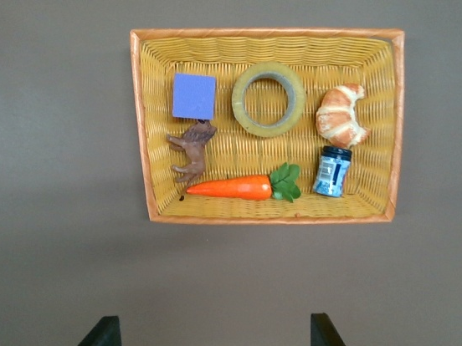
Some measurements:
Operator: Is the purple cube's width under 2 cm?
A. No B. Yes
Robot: A
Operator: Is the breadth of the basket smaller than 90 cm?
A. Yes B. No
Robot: A
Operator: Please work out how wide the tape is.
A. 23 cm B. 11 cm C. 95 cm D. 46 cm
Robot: B
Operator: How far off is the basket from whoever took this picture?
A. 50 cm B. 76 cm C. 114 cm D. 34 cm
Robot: A
